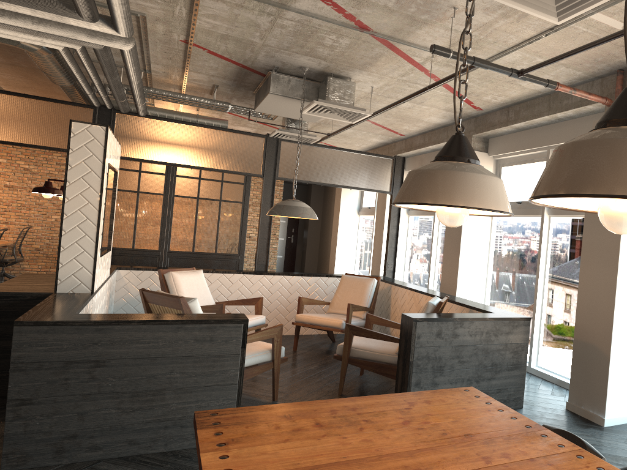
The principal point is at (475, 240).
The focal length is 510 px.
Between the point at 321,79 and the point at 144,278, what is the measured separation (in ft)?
10.3

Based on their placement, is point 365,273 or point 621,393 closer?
point 621,393

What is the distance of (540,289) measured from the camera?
19.5 feet

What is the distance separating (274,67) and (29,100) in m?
3.17

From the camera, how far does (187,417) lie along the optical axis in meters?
3.22

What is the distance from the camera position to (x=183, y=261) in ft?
25.4

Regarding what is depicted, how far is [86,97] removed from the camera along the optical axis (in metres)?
6.40

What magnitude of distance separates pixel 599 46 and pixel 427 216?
5.18 meters

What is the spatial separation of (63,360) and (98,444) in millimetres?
543

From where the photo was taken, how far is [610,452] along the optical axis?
12.3 feet

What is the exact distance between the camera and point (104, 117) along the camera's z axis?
631 centimetres

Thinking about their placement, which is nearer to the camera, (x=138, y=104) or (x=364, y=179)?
(x=138, y=104)

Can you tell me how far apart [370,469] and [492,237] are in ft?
18.3

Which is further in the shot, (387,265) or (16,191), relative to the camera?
(16,191)

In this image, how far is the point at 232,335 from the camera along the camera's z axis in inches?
131

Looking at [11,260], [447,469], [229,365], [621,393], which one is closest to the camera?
[447,469]

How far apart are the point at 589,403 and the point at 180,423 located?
10.3ft

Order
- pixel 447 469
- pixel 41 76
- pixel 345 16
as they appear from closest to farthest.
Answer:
pixel 447 469 → pixel 345 16 → pixel 41 76

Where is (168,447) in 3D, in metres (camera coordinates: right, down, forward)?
(-1.91, 1.29, 3.17)

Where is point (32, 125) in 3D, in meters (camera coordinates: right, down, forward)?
(-5.19, -1.34, 5.97)

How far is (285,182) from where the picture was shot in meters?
14.3

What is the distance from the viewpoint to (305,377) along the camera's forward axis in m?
4.97

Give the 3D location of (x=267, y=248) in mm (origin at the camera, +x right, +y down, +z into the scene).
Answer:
(-3005, 116, 7367)
